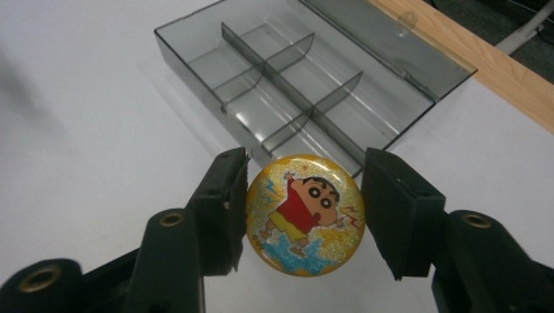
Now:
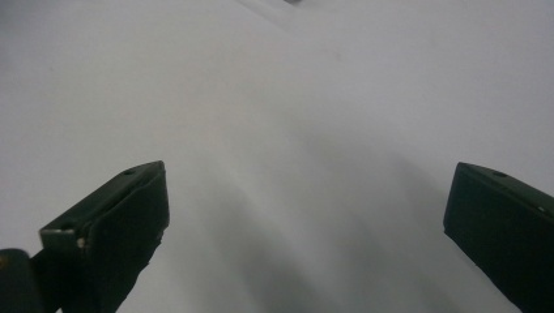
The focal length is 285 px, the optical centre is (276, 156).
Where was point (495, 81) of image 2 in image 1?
out of view
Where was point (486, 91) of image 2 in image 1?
out of view
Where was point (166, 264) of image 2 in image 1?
out of view
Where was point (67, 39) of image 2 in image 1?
[38, 226]
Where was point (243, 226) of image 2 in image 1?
out of view
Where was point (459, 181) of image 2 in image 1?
on the gripper
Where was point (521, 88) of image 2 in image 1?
out of view
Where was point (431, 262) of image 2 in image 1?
out of view
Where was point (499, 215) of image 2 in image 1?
on the gripper
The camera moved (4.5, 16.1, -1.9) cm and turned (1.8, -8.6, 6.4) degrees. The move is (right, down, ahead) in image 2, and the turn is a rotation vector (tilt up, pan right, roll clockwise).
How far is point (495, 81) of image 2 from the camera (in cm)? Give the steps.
In image 1: out of view, so can't triangulate
Depth ≈ 16.0 cm
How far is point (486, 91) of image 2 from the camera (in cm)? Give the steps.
In image 1: out of view, so can't triangulate
Depth ≈ 15.8 cm
